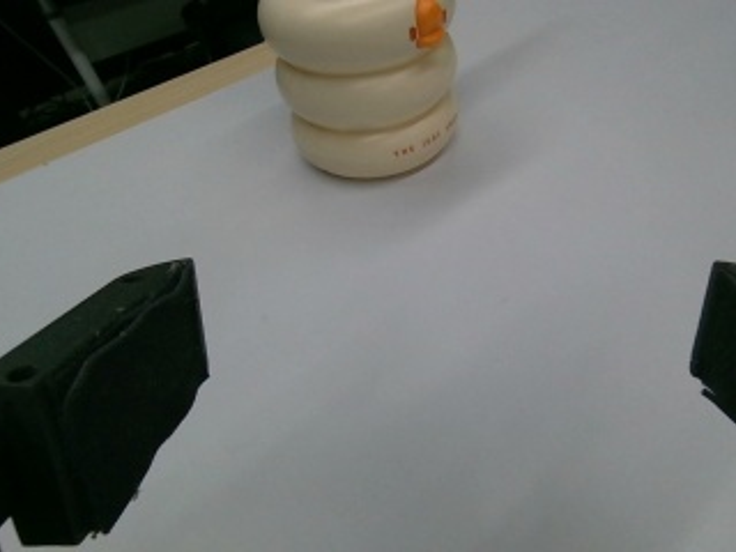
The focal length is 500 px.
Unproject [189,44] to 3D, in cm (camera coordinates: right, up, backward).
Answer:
(-66.7, 87.3, -194.7)

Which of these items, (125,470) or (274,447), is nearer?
(125,470)

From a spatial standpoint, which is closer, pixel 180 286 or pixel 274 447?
pixel 180 286

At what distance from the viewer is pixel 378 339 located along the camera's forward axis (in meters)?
0.219

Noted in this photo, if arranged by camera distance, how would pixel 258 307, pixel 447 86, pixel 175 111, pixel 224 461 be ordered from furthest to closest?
1. pixel 175 111
2. pixel 447 86
3. pixel 258 307
4. pixel 224 461

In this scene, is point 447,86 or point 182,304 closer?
point 182,304

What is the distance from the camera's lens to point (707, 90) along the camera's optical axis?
1.023 feet

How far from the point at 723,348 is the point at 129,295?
9.7cm

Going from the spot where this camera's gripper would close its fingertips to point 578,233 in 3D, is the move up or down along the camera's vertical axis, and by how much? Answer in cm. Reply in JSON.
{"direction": "up", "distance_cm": 2.4}

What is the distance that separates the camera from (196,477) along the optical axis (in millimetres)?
190

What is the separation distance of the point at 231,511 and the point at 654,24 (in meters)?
0.452

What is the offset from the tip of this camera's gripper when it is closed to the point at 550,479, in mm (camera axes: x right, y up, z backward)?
(43, -69, -58)

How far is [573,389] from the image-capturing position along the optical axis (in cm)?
18.9

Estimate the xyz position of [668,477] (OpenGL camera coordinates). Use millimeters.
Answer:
(103, -70, -162)

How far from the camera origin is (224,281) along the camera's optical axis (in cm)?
25.6

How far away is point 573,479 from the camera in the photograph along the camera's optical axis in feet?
0.548

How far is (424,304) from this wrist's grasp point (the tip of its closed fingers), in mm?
118

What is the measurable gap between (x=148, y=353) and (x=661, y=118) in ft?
1.080

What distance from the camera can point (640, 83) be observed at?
0.328m

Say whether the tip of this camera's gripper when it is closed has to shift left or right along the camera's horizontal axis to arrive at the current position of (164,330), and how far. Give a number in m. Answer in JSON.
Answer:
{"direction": "left", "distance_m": 0.053}

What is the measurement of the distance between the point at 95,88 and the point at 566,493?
1708 mm

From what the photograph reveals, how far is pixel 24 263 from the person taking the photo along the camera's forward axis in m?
0.288

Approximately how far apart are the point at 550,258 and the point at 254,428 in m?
0.154

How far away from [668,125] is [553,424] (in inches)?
8.66

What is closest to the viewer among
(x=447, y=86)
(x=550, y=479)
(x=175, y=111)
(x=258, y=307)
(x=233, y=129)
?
(x=550, y=479)

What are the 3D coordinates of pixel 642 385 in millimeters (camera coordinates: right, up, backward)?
(107, -43, -185)

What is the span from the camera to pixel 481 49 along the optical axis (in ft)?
1.280
